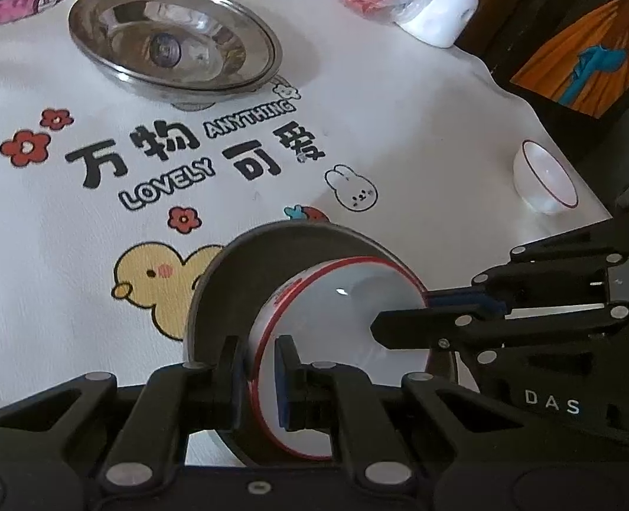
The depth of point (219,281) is 16.7 centimeters.
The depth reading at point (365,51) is 45.4 centimeters.
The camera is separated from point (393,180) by 33.9 centimeters.
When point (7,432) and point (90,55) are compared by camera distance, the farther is point (90,55).
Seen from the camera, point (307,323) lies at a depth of 17.1 centimeters.
